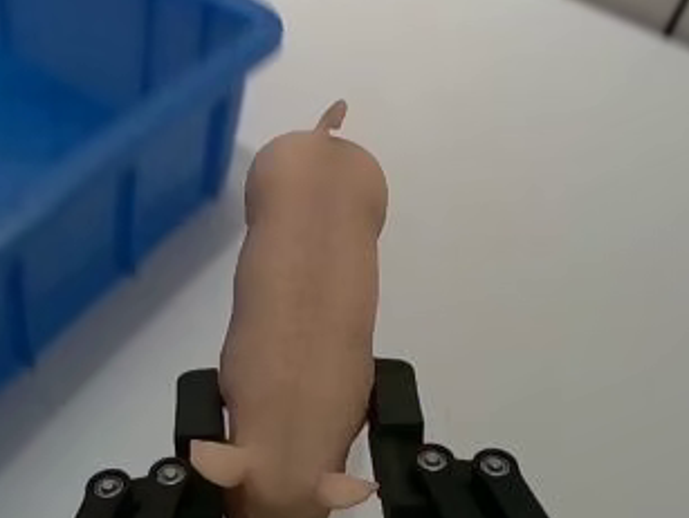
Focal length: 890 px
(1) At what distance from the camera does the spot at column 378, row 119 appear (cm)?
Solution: 37.0 cm or so.
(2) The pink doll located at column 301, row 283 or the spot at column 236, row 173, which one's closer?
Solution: It's the pink doll located at column 301, row 283.
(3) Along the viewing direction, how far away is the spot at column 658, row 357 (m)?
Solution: I'd say 0.315 m.
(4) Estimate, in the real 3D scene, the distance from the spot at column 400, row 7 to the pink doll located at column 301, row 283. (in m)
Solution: approx 0.301 m
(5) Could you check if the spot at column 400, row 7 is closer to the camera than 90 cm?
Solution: Yep.
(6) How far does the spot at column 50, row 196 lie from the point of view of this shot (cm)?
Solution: 21.0 cm from the camera.
